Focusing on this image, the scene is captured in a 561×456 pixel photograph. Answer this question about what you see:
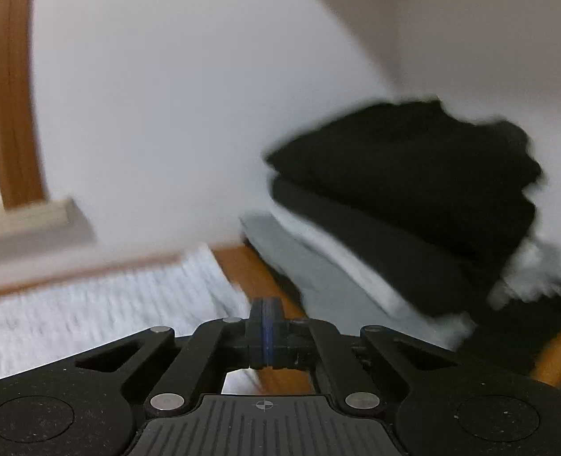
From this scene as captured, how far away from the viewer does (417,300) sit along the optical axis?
239mm

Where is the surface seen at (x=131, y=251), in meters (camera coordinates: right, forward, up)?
(-0.215, 0.456, -0.035)

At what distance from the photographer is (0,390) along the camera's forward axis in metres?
0.043

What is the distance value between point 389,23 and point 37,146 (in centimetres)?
61.1

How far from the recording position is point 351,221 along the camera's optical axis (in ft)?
1.022

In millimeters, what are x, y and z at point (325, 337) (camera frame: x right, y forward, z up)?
(12, 88, -30)

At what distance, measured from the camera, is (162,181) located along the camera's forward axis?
1.476ft

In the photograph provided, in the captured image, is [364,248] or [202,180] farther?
[202,180]

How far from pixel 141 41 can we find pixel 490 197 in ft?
1.496

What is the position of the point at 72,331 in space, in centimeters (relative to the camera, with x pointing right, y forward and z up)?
(-21.3, 28.7, -10.7)

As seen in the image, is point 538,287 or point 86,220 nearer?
point 538,287

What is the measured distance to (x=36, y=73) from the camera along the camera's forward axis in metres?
0.330

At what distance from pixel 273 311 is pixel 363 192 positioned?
204mm

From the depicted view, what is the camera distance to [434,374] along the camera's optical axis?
0.063 meters

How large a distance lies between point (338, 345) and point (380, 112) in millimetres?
432

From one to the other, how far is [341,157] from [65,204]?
34.2 cm

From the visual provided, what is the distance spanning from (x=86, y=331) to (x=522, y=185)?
480mm

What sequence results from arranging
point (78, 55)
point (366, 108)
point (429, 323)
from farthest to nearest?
point (366, 108) → point (78, 55) → point (429, 323)

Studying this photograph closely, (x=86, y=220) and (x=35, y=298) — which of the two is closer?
(x=35, y=298)

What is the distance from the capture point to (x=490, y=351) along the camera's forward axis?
205 mm

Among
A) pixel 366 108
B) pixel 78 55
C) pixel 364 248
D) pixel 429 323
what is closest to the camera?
pixel 429 323

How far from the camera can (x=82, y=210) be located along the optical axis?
41.1 centimetres

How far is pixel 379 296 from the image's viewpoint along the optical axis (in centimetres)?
26.5
